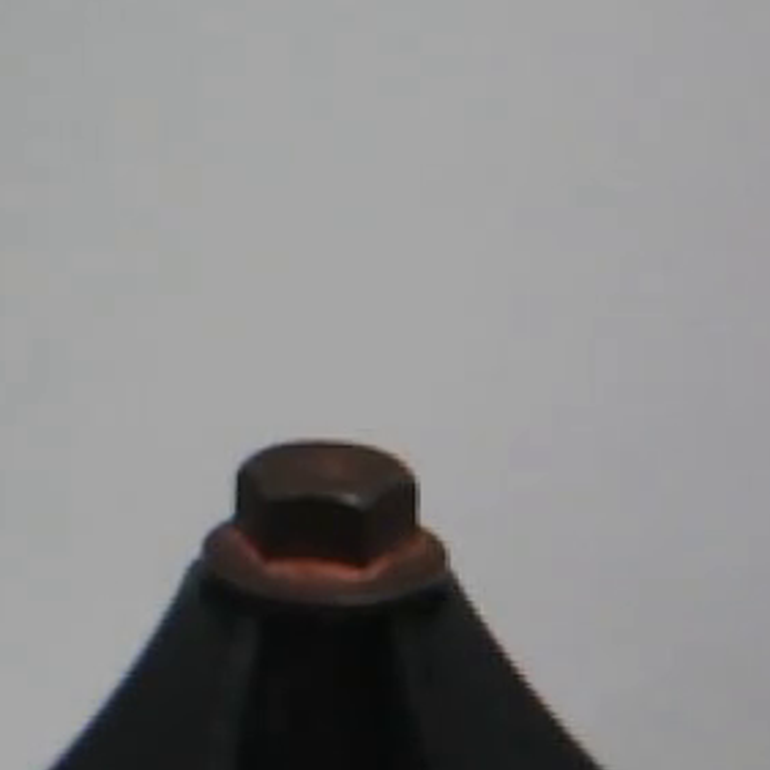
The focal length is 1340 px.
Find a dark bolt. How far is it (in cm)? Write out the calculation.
Pixel: (309, 501)
Opposite edges: (236, 503), (416, 503)
Span in the image = 416 − 236 = 180 px
Physical span ≈ 1.5 cm
Depth = focal length × physical span / span in the image = 1340 × 1.5 / 180 = 11.2 cm
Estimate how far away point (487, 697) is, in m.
0.092
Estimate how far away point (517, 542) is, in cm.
68.0
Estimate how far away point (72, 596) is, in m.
0.778
